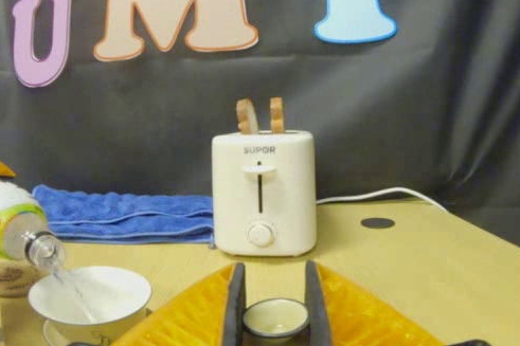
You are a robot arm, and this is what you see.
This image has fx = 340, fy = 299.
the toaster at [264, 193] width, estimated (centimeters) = 13
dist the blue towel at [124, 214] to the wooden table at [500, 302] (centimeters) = 56
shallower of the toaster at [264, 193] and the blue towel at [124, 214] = toaster
